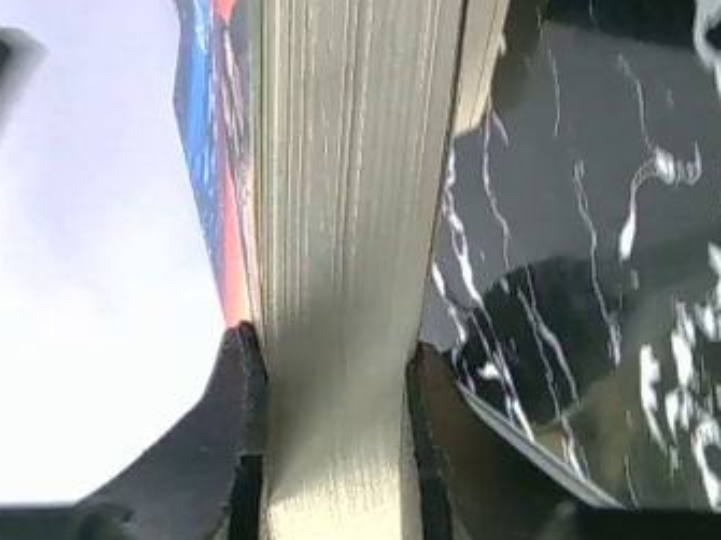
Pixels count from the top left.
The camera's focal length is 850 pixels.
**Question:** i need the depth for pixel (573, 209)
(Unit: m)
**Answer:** 0.252 m.

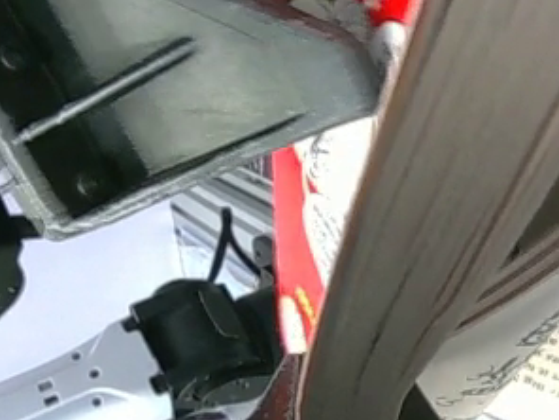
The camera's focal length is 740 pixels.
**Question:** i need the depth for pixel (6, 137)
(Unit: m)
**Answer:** 0.168 m.

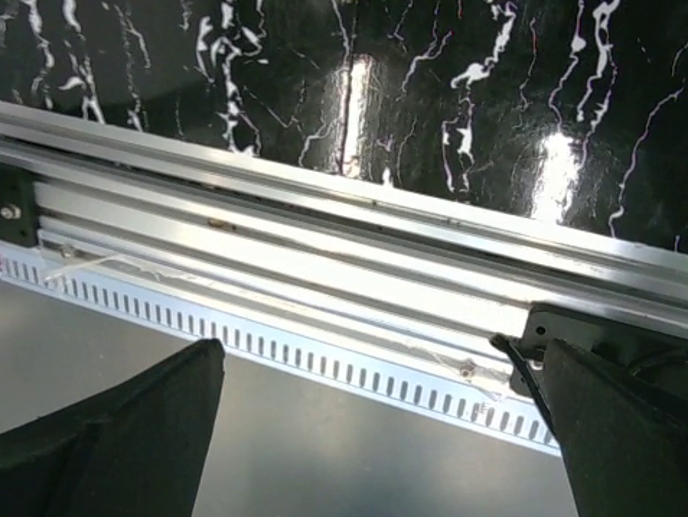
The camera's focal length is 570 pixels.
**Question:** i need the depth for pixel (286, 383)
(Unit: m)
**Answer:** 0.469 m.

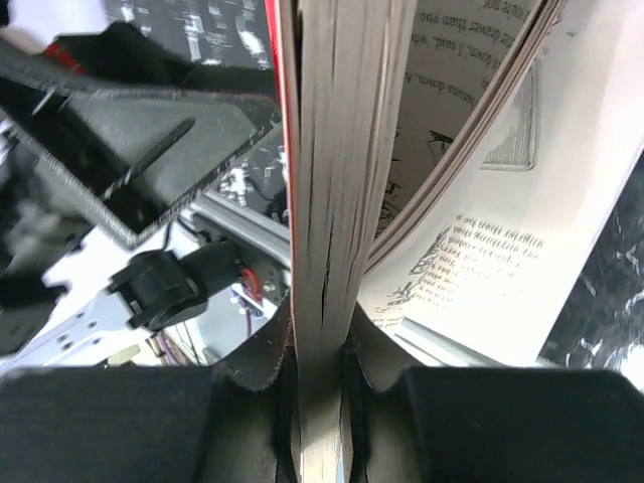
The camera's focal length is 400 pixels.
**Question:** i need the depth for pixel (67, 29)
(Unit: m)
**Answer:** 0.555 m.

